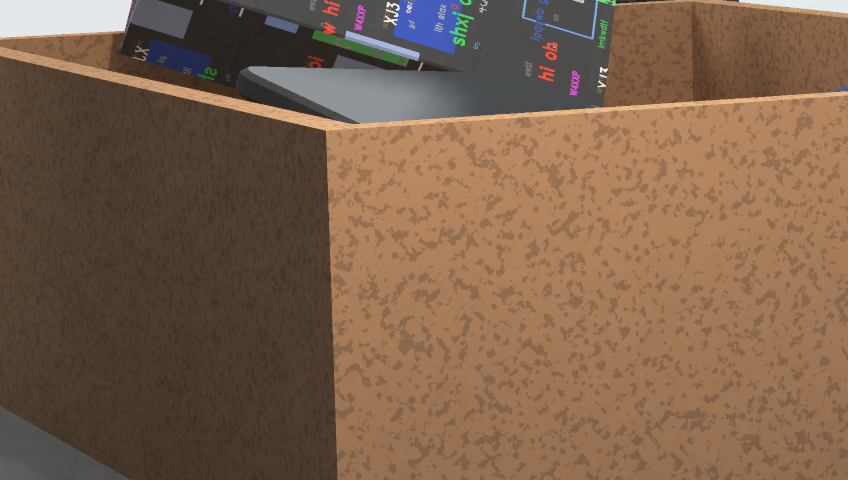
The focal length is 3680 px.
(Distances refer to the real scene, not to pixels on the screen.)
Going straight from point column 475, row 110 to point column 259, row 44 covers 15.1 centimetres.
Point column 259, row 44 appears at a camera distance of 127.7 centimetres.
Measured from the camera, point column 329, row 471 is 93.9 centimetres away.
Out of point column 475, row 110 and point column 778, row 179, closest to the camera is point column 778, row 179.
